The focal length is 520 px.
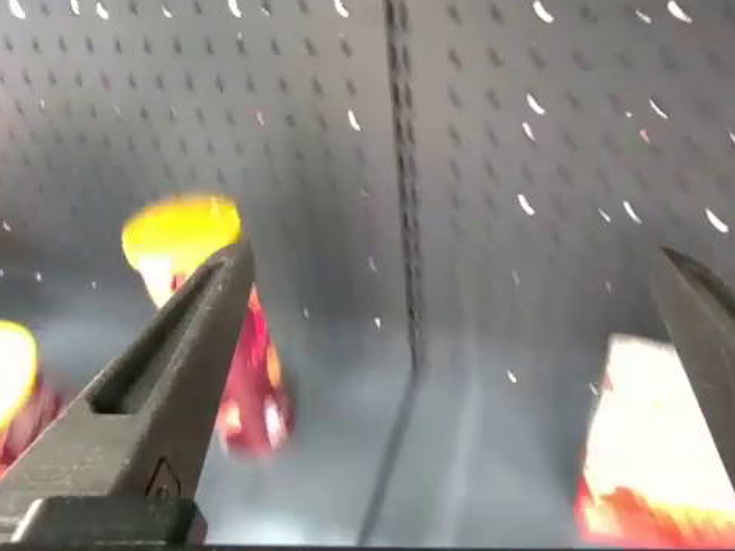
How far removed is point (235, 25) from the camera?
0.317 meters

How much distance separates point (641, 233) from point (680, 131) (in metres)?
0.062

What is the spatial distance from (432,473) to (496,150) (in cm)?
26.9

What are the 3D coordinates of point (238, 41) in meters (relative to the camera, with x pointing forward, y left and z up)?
(0.323, 0.079, 0.143)

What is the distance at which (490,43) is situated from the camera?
260mm

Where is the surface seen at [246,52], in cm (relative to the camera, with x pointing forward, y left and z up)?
(32.6, 7.5, 13.8)

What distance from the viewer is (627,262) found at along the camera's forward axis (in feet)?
0.979

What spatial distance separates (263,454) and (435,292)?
0.213 meters

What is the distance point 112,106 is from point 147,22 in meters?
0.083

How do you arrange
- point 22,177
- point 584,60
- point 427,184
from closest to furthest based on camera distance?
1. point 584,60
2. point 427,184
3. point 22,177

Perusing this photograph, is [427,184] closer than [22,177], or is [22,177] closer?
[427,184]

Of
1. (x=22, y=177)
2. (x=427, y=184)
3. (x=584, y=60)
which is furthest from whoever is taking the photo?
(x=22, y=177)

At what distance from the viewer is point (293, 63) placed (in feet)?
1.039

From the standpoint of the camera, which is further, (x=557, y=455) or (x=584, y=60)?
(x=557, y=455)

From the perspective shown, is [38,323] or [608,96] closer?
[608,96]

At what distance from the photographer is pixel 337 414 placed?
0.477 meters

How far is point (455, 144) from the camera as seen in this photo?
0.301 metres

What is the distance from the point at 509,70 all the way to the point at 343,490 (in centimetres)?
33.5

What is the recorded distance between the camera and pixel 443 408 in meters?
0.443

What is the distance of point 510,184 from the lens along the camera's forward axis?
30.1 cm

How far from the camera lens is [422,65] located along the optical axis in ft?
0.926

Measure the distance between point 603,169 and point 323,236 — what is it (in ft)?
0.664

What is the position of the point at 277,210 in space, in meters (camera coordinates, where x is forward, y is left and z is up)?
(0.392, 0.067, 0.049)
